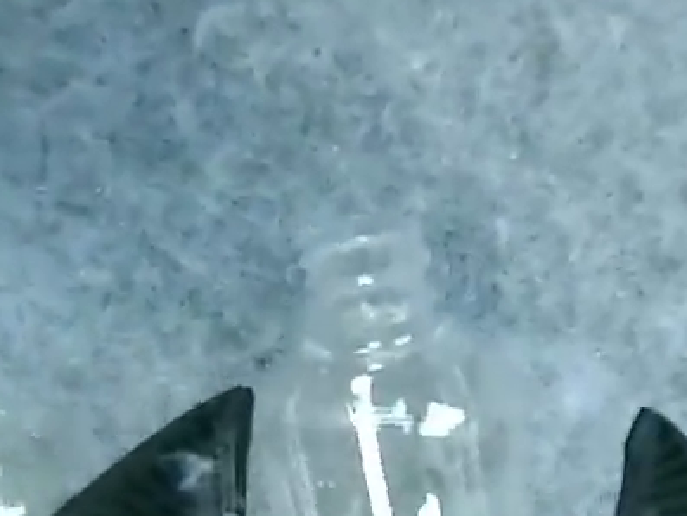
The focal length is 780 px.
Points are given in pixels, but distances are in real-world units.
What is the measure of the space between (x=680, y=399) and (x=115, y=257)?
10.9 centimetres

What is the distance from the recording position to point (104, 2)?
0.414ft

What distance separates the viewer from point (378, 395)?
5.75 inches

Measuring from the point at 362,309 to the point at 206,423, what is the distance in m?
0.042

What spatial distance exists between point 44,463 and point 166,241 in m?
0.049

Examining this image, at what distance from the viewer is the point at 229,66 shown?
0.426 ft

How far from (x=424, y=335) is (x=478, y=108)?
0.137 feet

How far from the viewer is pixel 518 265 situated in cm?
14.2

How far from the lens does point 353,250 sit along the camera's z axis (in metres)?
0.139

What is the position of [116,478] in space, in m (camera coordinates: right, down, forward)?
(-0.029, 0.028, 0.098)

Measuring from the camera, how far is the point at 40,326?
138 mm

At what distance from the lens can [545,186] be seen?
0.455ft

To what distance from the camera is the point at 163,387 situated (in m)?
0.143

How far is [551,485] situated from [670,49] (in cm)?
8.4

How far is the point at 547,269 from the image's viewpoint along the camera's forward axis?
0.142m

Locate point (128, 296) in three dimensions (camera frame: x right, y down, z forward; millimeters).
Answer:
(-38, 7, 138)

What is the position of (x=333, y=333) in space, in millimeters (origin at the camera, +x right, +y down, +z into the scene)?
(-2, 14, 143)

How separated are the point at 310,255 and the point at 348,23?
0.040 metres
